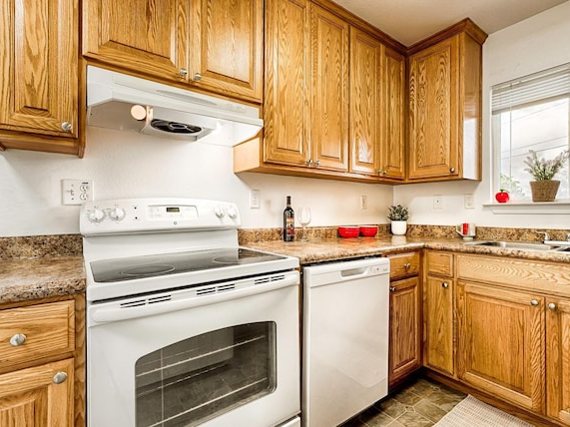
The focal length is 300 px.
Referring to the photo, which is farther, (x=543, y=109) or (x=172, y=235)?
(x=543, y=109)

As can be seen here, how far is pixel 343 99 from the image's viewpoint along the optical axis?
204cm

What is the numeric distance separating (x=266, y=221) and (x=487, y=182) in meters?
1.70

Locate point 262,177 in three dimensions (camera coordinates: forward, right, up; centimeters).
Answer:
(201, -15, 24)

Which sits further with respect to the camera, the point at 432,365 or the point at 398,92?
the point at 398,92

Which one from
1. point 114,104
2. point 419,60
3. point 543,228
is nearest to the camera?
point 114,104

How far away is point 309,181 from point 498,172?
1.41 meters

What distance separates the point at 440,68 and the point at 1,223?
2773mm

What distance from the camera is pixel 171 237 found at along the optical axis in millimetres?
1542

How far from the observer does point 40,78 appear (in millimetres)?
1061

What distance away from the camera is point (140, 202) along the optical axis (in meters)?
1.46

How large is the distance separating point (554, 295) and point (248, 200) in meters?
1.70

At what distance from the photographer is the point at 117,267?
1.16 metres

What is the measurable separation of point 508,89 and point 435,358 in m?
1.99

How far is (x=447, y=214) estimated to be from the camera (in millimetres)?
2498

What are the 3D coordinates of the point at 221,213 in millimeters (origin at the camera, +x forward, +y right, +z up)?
(1690, -358, 2)

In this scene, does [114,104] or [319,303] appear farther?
[319,303]

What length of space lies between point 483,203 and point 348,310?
152cm

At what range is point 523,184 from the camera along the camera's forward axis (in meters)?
2.17

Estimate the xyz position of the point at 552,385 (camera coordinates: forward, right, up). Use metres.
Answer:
(1.49, 1.31, -0.84)

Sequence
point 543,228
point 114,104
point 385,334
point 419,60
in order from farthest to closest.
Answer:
1. point 419,60
2. point 543,228
3. point 385,334
4. point 114,104

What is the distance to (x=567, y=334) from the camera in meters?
1.45

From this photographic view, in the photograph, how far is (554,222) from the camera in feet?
6.49
